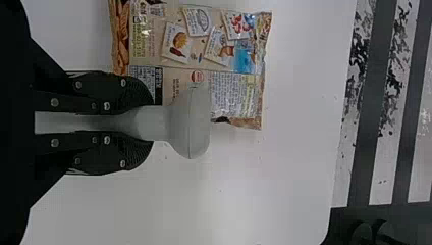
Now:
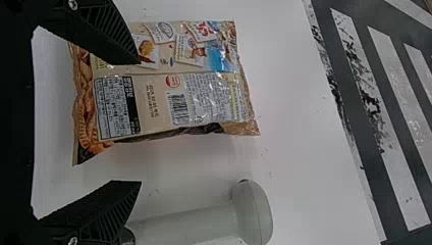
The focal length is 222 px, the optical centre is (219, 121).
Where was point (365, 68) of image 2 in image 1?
[406, 47]
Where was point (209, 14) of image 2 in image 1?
out of view
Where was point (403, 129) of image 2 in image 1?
[413, 119]
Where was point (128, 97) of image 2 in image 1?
[157, 87]
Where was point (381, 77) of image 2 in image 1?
[419, 59]
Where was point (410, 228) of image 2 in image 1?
[371, 203]
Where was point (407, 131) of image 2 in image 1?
[414, 122]
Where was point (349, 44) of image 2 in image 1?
[404, 13]
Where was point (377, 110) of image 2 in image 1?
[396, 95]
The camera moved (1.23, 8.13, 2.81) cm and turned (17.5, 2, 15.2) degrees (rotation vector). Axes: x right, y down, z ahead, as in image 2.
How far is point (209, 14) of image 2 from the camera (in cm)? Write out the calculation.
In image 1: out of view, so can't triangulate
Estimated depth ≈ 38.0 cm
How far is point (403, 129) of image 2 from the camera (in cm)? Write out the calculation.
In image 1: (413, 119)
Lens distortion: small
Without the rotation = (413, 119) rotated by (-17.5, -2, -15.2) degrees = (403, 137)
Shift in y = 137 − 129 = 8 px, too small to triangulate
Estimated depth ≈ 226.8 cm
